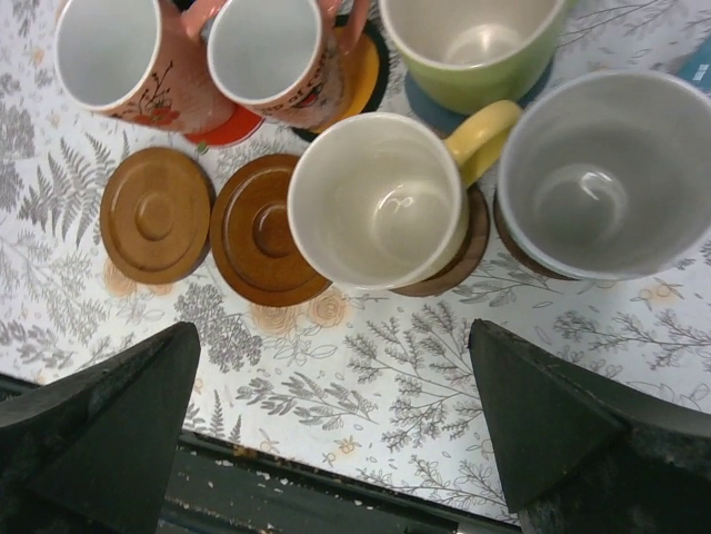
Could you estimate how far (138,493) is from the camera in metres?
0.10

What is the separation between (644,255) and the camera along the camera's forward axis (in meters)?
0.21

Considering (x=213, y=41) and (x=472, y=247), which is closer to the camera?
(x=213, y=41)

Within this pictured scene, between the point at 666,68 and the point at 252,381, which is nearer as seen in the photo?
the point at 666,68

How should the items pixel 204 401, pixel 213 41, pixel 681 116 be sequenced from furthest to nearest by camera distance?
pixel 204 401 → pixel 213 41 → pixel 681 116

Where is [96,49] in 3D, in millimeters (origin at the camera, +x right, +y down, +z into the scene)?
(-166, -139, 299)

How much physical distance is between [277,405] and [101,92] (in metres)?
0.24

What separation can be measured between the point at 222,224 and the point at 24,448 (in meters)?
0.30

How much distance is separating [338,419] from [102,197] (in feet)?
0.86

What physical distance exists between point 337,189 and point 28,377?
1.213 ft

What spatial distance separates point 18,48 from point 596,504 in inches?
22.26

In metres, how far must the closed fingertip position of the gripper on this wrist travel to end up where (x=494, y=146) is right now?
0.14

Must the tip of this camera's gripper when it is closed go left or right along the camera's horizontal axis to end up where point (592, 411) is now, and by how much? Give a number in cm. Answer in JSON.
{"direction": "right", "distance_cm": 4.6}

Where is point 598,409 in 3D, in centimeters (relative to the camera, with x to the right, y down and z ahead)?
(4.0, 2.4, 8.0)

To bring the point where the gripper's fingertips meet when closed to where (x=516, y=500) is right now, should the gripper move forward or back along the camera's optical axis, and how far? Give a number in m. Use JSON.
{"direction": "back", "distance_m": 0.035}

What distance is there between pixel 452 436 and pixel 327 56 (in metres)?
0.24

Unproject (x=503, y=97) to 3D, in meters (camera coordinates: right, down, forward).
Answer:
(0.075, -0.086, 0.247)

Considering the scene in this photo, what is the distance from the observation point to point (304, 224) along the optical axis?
235 mm

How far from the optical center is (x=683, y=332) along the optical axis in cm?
27.4

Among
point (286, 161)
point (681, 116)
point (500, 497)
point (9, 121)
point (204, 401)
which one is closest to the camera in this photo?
point (681, 116)

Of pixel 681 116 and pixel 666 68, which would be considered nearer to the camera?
pixel 681 116

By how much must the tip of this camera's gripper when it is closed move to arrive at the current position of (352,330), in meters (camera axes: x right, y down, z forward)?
(0.005, 0.024, 0.185)

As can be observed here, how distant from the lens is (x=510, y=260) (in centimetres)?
30.3

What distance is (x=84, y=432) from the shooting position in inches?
3.20

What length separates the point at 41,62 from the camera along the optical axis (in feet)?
1.41

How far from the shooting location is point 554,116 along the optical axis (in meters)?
0.21

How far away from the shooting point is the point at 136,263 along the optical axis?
381 millimetres
